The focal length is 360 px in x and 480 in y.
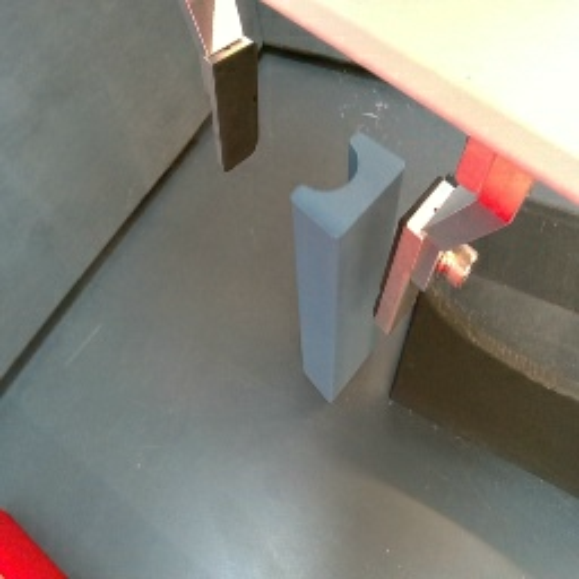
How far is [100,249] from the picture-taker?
25.3cm

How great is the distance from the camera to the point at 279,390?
0.201m

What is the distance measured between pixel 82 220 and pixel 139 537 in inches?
6.48

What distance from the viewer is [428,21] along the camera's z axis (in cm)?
6.8

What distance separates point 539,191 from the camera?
0.251m

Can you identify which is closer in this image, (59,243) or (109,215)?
(59,243)

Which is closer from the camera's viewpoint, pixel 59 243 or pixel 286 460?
pixel 286 460

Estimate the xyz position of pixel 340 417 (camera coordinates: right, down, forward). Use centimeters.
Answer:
(3.1, 5.1, 19.1)

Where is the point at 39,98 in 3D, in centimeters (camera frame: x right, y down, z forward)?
(-16.4, -9.8, 23.7)

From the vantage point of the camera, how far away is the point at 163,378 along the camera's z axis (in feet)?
0.692

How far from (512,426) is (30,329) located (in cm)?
27.2

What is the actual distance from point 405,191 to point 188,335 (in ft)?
0.572

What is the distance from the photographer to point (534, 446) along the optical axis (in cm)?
15.6

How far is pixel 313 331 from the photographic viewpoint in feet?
0.544

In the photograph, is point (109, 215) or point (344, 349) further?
point (109, 215)

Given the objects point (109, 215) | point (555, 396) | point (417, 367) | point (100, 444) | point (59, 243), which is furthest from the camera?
point (109, 215)

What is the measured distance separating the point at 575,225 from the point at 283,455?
0.184 m

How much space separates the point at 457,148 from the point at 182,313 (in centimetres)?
23.2

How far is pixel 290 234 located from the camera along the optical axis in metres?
0.254

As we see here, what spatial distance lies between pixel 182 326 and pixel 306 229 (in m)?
0.128

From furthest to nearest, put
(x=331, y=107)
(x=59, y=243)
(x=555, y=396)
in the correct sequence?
(x=331, y=107) → (x=59, y=243) → (x=555, y=396)

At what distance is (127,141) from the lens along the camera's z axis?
272mm

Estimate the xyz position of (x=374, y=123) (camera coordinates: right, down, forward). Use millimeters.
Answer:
(79, -109, 303)
